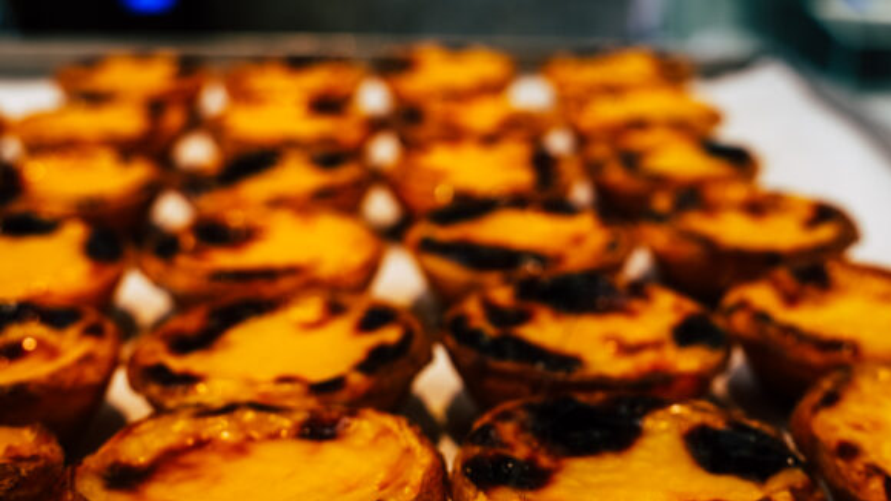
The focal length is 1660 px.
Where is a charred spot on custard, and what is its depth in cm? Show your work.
Location: (512, 349)
Endpoints: (450, 331), (579, 366)
Apparent size = sqrt((579 - 450)**2 + (366 - 331)**2) = 134 px
Physical size ~ 3.0 cm
Distance = focal length * physical size / apparent size = 1660 * 3.0 / 134 = 37.2 cm
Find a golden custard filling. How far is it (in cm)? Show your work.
Location: (251, 472)
Endpoints: (77, 481), (417, 463)
Apparent size = sqrt((417 - 77)**2 + (481 - 463)**2) = 340 px
Physical size ~ 6.6 cm
Distance = focal length * physical size / apparent size = 1660 * 6.6 / 340 = 32.2 cm
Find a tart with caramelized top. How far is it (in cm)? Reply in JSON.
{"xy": [252, 498], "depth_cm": 31.5}
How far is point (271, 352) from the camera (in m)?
0.38
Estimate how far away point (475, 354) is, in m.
0.38
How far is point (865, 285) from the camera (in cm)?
42.6
